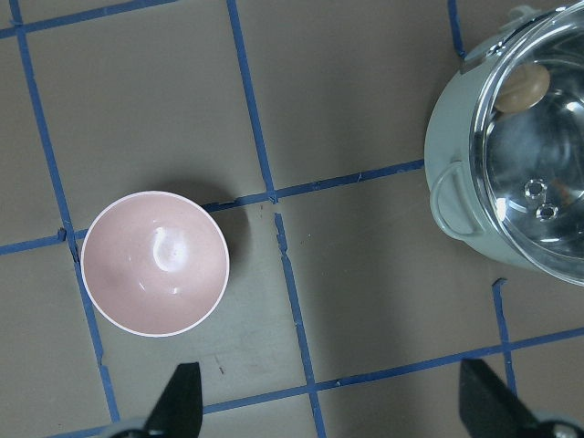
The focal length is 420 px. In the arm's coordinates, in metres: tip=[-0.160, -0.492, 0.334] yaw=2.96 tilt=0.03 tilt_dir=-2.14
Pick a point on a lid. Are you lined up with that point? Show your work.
Lid: at (527, 130)
Where the gripper would land: (301, 247)
Error right in the image: about 0.242 m
Error up in the image: about 0.129 m
Image right, in the arm's axes = (cos(yaw), sin(yaw)) = (cos(2.96), sin(2.96)) = (-0.984, 0.181)
Image up, in the arm's axes = (-sin(yaw), cos(yaw)) = (-0.181, -0.984)
Move = error right * image right + error up * image up = 0.242 * (-0.984, 0.181) + 0.129 * (-0.181, -0.984) = (-0.261, -0.083) m
New position = tip + move = (-0.160, -0.492) + (-0.261, -0.083) = (-0.421, -0.575) m
Length of the move = sqrt((-0.261)^2 + (-0.083)^2) = 0.274 m
Lined up (within 0.02 m)? 0.274 >= 0.02, so no
